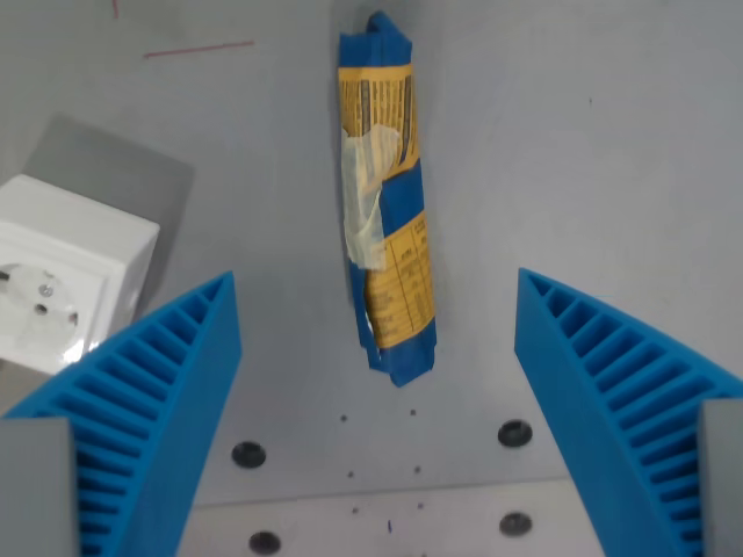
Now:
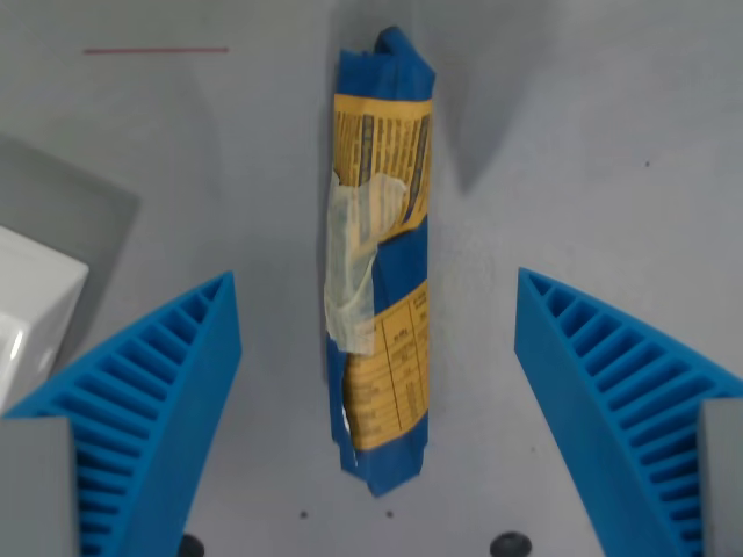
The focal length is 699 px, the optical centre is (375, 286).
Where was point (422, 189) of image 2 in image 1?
[411, 135]
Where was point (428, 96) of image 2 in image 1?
[409, 61]
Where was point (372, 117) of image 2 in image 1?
[367, 81]
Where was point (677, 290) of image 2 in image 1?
[627, 202]
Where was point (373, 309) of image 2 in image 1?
[382, 233]
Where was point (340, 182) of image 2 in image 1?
[348, 135]
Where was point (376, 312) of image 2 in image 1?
[385, 235]
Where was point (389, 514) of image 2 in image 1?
[412, 412]
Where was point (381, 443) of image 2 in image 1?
[399, 342]
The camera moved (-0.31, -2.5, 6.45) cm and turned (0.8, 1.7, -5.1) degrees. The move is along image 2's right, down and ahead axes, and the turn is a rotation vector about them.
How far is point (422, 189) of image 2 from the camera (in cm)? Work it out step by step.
Same point in image 1: (411, 135)
Lens distortion: small
Without the rotation = (411, 135) rotated by (-0.8, -1.7, 5.1) degrees = (403, 148)
Disparity in y = 148 − 189 = -41 px
Pixels from centre = 148 − 286 = -138 px
Depth = (focal length × move down − pixels from centre × move ahead) ÷ disparity = (699 × (-2.5) − (-138) × 6.45) ÷ (-41) = (-1747.5 − (-890.1)) ÷ (-41) = -857.4 ÷ (-41) = 20.9 cm
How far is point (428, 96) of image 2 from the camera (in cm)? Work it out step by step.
Same point in image 1: (409, 61)
Lens distortion: small
Without the rotation = (409, 61) rotated by (-0.8, -1.7, 5.1) degrees = (407, 75)
Disparity in x = 407 − 428 = -21 px
Pixels from centre = 407 − 375 = 32 px
Depth = (focal length × move right − pixels from centre × move ahead) ÷ disparity = (699 × (-0.31) − 32 × 6.45) ÷ (-21) = (-216.69 − 206.4) ÷ (-21) = -423.09 ÷ (-21) = 20.1 cm
